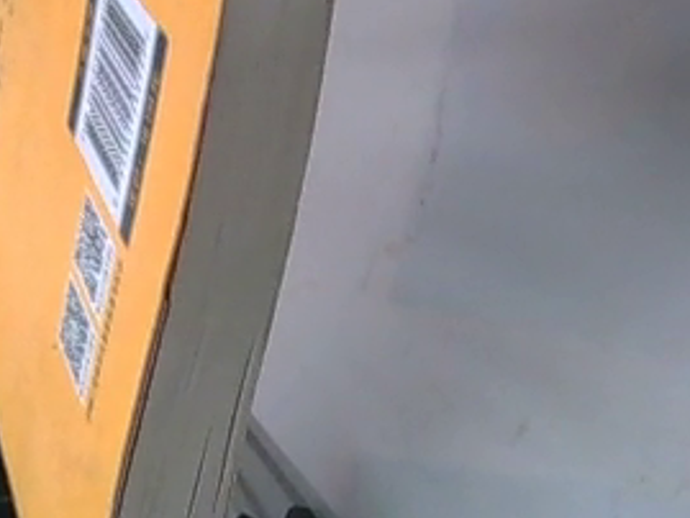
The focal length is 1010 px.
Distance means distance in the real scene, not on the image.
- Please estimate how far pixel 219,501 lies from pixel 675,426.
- 20.9 cm
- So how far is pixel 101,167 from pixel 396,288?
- 38.0 cm
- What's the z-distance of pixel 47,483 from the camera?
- 18.4 cm
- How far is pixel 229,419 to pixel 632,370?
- 23.2 cm
